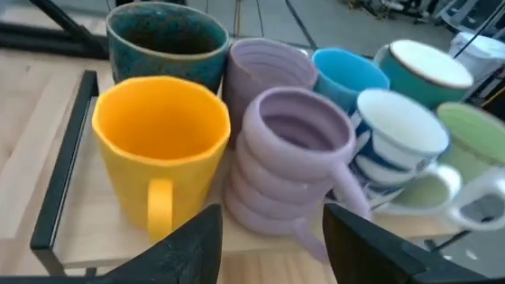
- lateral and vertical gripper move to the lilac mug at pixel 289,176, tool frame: right by 1.8cm, then down by 2.4cm
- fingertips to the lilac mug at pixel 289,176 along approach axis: 9.1cm
